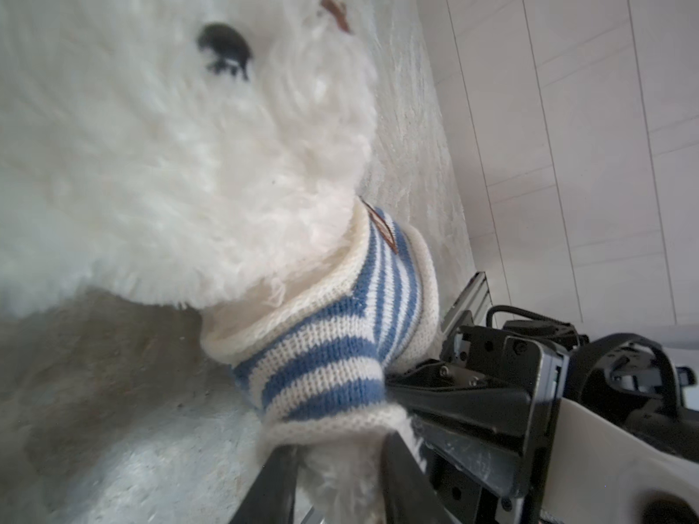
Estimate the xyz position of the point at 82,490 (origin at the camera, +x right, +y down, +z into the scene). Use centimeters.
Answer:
(-10.1, 8.0, 10.1)

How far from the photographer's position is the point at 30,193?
0.06m

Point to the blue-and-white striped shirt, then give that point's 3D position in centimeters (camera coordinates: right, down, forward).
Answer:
(333,363), at (-0.6, 3.0, 9.0)

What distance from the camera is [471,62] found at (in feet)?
2.10

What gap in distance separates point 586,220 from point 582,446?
61.1 centimetres

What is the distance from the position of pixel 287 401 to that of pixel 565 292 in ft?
2.40

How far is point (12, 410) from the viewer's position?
3.64 inches

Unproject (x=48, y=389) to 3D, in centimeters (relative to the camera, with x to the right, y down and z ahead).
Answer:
(-11.1, 4.4, 10.0)

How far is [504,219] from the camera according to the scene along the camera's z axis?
67.0cm

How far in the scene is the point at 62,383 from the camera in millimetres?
104

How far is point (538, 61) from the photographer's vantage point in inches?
23.10

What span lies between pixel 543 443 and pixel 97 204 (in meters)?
0.19

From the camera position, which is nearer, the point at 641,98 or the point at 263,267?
the point at 263,267

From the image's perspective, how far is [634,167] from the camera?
1.806 ft

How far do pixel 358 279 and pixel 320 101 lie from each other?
5.6cm

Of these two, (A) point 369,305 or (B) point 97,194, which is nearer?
(B) point 97,194

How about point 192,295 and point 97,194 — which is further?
point 192,295

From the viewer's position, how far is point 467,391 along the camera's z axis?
134 millimetres
